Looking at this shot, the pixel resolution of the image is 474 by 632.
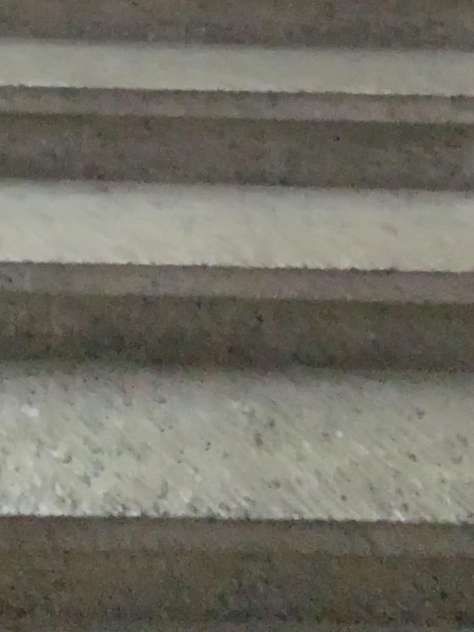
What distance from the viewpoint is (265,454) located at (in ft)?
4.21

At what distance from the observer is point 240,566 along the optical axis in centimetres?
123

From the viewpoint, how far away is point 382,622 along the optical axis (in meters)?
1.28

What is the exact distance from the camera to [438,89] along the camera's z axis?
164cm

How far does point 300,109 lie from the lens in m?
1.63

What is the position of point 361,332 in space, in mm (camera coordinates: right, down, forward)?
(165, 22, 1455)

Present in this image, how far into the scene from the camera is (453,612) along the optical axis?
128 cm

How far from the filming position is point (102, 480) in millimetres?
1233

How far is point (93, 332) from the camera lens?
1.47 metres

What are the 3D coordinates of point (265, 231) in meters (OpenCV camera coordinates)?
(0.04, -0.12, 1.49)

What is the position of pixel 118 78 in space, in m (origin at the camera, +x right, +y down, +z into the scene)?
(-0.18, -0.36, 1.65)

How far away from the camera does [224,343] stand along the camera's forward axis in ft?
4.80
